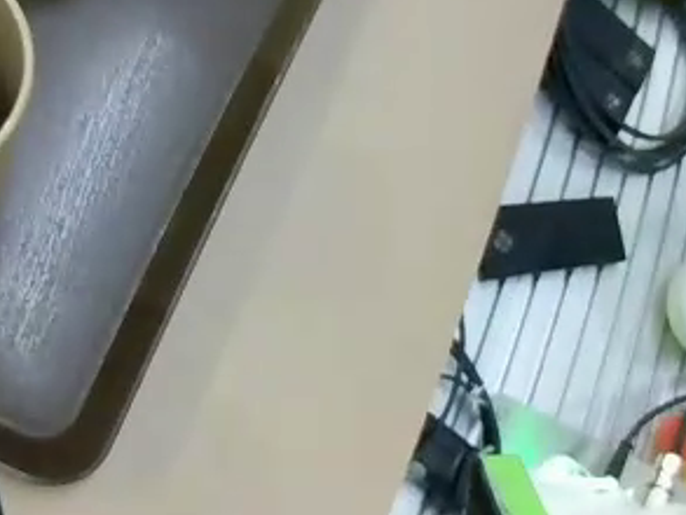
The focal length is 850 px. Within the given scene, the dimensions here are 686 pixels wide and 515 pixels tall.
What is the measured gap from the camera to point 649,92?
796mm

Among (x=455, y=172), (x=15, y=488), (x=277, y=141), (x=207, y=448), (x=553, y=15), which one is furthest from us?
(x=553, y=15)

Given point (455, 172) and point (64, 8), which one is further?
point (455, 172)

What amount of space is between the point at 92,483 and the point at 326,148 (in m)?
0.229

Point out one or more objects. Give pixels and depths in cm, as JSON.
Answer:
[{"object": "floor", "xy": [654, 211], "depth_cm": 76.9}]

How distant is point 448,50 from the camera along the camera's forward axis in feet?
1.759

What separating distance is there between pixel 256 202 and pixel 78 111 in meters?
0.110

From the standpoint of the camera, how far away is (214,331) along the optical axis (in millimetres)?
444

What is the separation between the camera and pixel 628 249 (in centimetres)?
74.7

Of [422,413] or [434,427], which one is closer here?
[422,413]

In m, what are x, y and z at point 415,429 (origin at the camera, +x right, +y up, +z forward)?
(0.042, -0.098, 0.478)

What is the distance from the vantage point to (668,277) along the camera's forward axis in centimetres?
76.2

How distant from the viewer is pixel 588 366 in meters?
0.705

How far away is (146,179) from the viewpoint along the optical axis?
1.446ft

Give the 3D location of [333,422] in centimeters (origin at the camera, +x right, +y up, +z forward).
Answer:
(-0.5, -9.1, 46.0)

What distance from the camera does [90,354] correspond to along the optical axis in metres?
0.413

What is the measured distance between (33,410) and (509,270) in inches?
16.03

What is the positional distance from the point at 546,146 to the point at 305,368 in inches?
14.83
